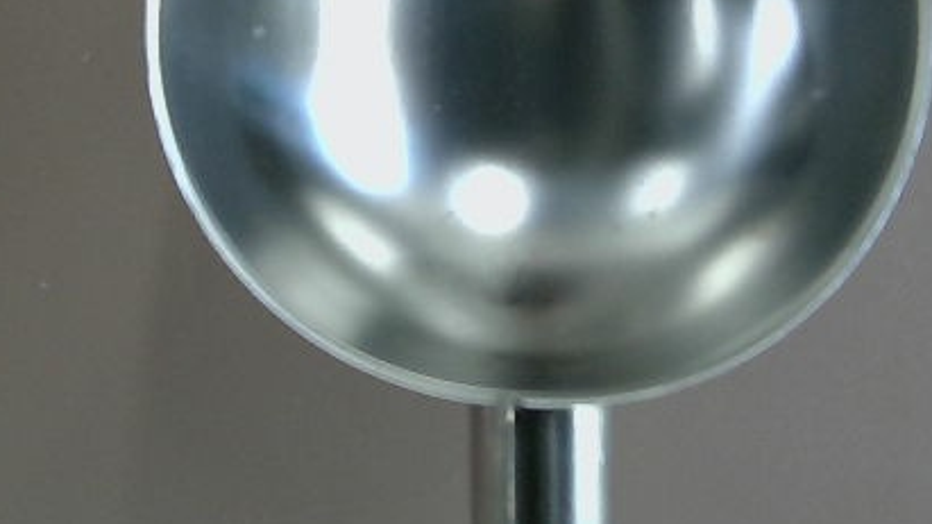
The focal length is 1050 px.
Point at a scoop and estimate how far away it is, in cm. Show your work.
Location: (543, 10)
Opposite edges: (184, 192), (896, 192)
Apparent size = 896 - 184 = 712 px
True size ≈ 8.4 cm
Distance = focal length × true size / apparent size = 1050 × 8.4 / 712 = 12.4 cm
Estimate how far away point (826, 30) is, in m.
0.12
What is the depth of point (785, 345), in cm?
27.1
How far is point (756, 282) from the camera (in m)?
0.12
